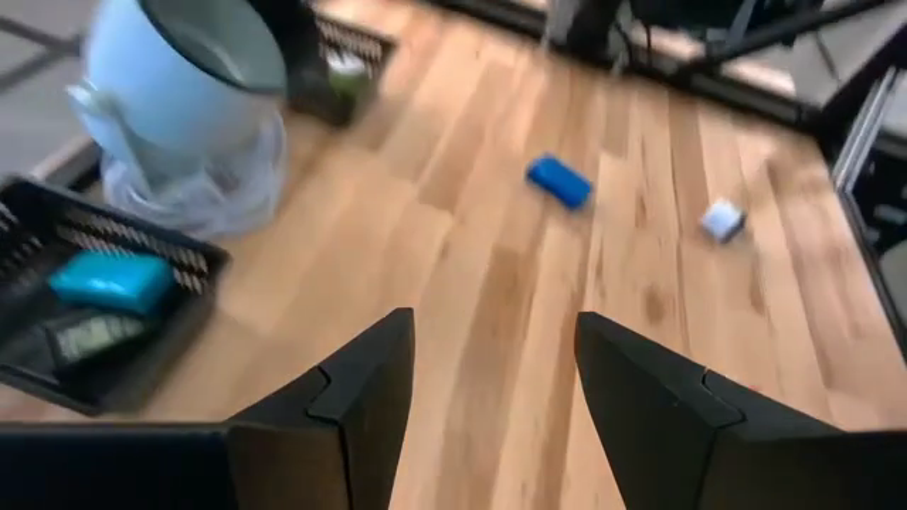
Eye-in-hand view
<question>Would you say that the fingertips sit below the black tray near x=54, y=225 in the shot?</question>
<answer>yes</answer>
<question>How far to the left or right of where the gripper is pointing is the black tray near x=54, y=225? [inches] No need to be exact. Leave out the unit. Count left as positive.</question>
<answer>11</answer>
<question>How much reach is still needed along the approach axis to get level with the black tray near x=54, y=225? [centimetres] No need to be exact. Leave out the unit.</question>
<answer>21</answer>
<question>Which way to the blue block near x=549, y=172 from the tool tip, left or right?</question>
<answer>right</answer>
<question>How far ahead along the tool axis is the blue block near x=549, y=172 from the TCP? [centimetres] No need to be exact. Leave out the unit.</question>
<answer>37</answer>
